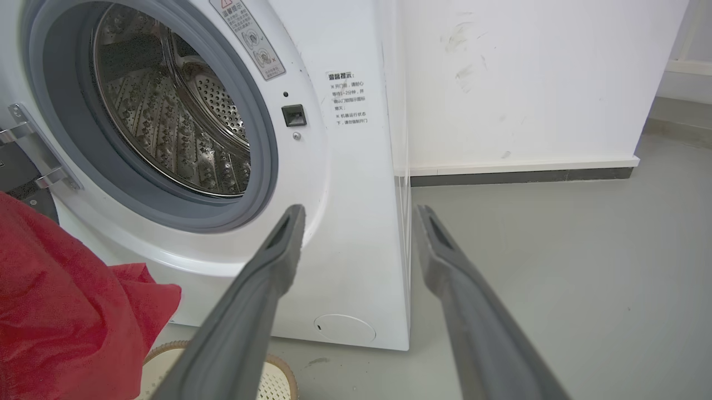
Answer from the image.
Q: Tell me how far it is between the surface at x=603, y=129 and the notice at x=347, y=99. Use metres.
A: 0.880
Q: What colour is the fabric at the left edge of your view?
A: The fabric is red.
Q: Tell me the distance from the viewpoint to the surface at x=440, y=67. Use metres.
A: 0.757
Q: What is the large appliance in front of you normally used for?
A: Washing clothes
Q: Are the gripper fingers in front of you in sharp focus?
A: No, the gripper fingers look blurry.
